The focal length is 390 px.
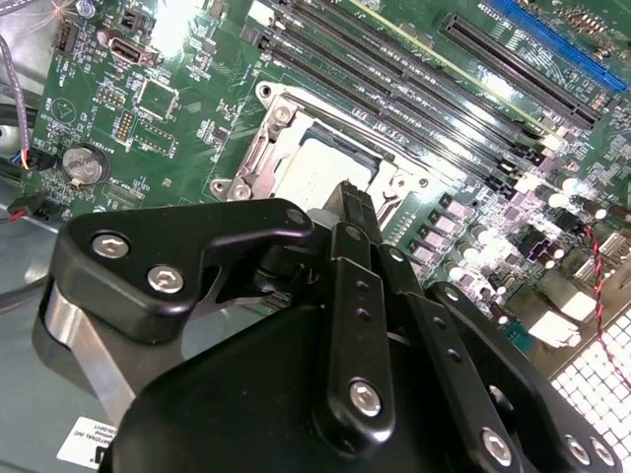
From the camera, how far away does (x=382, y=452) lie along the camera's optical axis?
6.4 centimetres

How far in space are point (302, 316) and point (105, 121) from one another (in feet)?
0.55

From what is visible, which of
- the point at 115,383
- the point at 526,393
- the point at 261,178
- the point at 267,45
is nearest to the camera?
the point at 115,383

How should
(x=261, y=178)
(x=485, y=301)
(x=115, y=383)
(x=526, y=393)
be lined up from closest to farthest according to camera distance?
1. (x=115, y=383)
2. (x=526, y=393)
3. (x=261, y=178)
4. (x=485, y=301)

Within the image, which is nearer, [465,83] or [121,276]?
[121,276]

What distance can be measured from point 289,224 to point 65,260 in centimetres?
5.6

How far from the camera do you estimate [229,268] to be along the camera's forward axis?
0.347 feet

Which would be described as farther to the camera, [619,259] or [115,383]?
[619,259]

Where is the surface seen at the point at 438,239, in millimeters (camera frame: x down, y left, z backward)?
(3, -68, -215)

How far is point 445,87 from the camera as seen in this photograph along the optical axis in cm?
18.6

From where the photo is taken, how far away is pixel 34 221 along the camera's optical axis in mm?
210

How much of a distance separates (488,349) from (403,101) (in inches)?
5.03

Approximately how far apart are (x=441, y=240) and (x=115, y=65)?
188 millimetres

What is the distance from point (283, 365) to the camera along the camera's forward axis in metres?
0.07

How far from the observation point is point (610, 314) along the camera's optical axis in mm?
203

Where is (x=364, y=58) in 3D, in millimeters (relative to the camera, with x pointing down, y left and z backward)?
(-82, -23, -180)

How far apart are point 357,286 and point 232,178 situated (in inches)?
5.21

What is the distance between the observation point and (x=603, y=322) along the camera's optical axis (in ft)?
0.67

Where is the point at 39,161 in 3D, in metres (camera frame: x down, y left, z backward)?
(-0.037, 0.138, -0.194)

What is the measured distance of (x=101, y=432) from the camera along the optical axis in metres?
0.14

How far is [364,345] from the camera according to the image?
3.00 inches

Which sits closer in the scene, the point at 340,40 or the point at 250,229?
the point at 250,229

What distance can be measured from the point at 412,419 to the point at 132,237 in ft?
0.21
